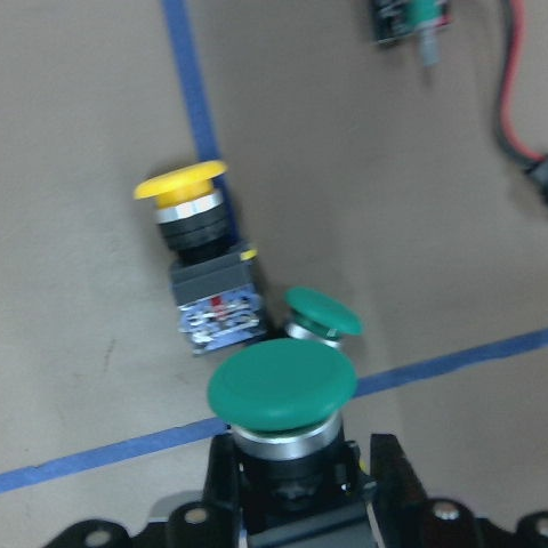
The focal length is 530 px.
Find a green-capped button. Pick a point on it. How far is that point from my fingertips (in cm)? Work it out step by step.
Where the fingertips would meet: pixel (303, 465), depth ≈ 16.0 cm
Green-capped button: pixel (283, 383), depth ≈ 14.2 cm
Forward = object depth − fingertip depth = 14.2 − 16.0 = -1.8 cm
Right of the fingertips ≈ -0.7 cm
Down from the fingertips ≈ -2.9 cm
Total distance = √(forward² + right² + down²) = √((-1.8)² + (-0.7)² + (-2.9)²) = 3.5 cm
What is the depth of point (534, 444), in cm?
29.1
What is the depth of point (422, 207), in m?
0.261
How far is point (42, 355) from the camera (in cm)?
25.9
